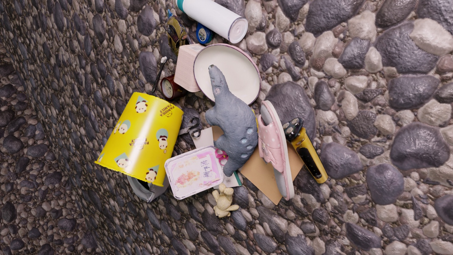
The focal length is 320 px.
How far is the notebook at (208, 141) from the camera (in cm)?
107.6
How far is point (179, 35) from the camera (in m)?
0.940
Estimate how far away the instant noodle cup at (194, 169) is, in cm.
104.7
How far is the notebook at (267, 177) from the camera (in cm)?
90.7
